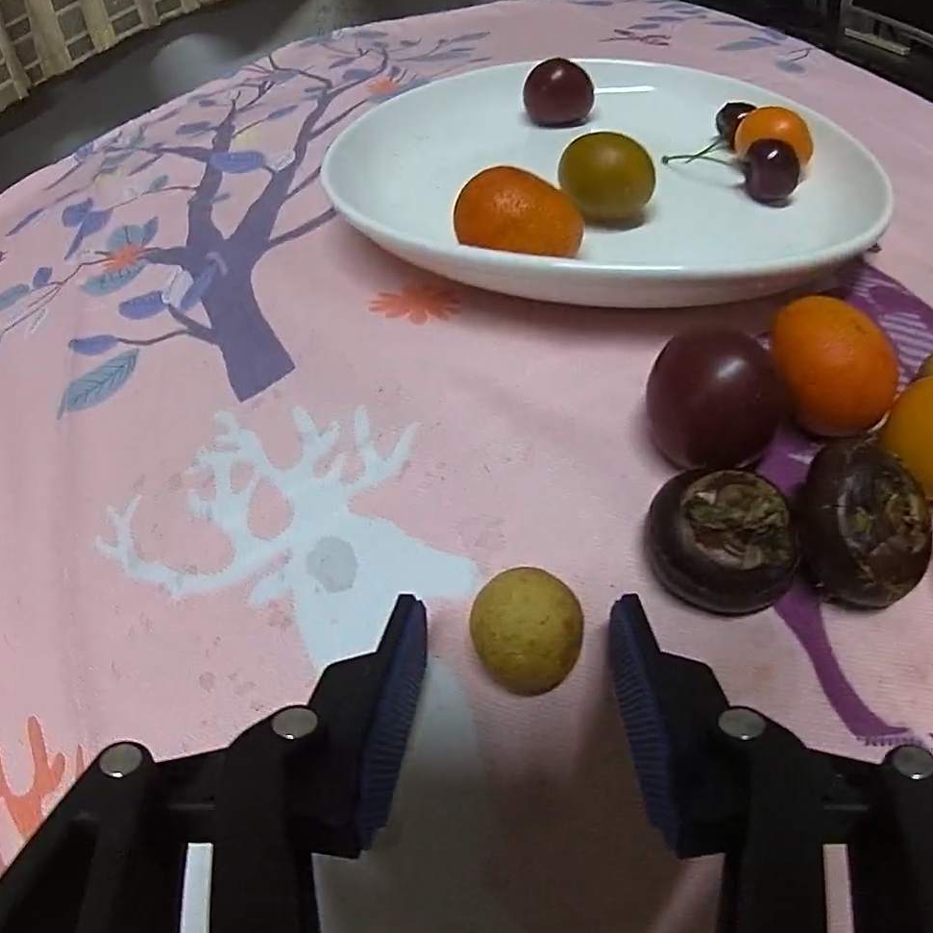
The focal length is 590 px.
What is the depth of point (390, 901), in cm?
9.7
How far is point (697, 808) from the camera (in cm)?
6.6
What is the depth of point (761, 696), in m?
0.12
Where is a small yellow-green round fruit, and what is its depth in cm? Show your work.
Pixel: (527, 643)
Edge pixels: (483, 586), (570, 673)
Span in pixels = √((570 - 483)² + (673 - 586)²) = 123 px
Physical span ≈ 2.6 cm
Depth = focal length · physical span / span in pixels = 590 · 2.6 / 123 = 12.5 cm
